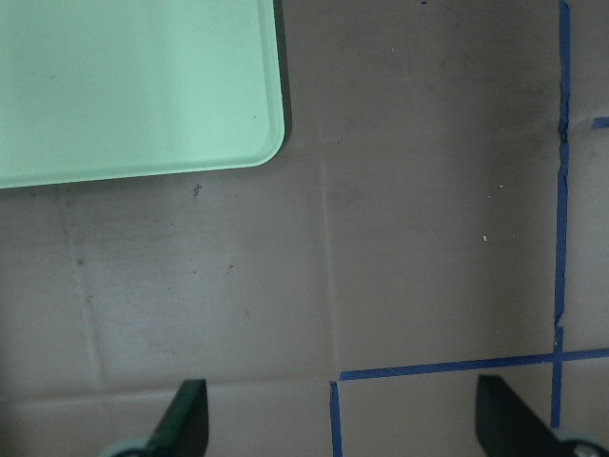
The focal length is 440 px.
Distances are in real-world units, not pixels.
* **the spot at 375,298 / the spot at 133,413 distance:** 0.287 meters
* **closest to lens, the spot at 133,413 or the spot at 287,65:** the spot at 287,65
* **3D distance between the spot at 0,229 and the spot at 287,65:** 0.324 meters
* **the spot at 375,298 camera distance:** 0.452 meters
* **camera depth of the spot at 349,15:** 0.400 meters
